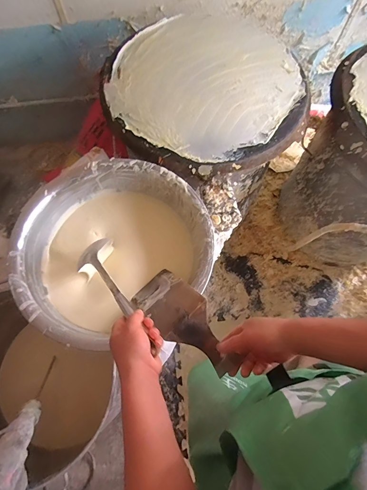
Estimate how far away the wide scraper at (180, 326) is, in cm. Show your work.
Opposite edges: (149, 281), (234, 375)
True size: about 26.5 cm
Size in the image = sqrt((234 - 149)^2 + (375 - 281)^2) = 127 px
Focal length: about 300 px
Depth = focal length * true size / size in the image = 300 * 26.5 / 127 = 62.6 cm
